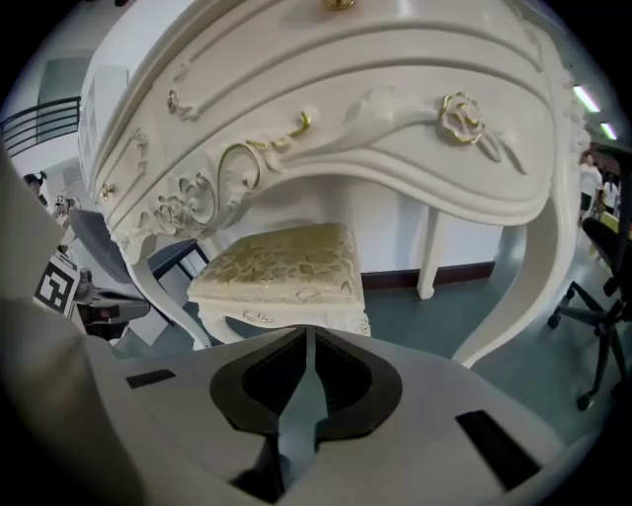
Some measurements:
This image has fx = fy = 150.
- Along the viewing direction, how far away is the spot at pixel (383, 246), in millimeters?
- 565 millimeters
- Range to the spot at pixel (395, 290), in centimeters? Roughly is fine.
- 64 centimeters
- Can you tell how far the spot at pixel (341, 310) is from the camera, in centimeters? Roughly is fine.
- 19 centimeters
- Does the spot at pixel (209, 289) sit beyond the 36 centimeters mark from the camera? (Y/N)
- N
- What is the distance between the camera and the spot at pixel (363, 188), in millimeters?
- 463 millimeters
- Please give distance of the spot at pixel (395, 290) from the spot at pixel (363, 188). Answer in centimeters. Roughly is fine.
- 48 centimeters
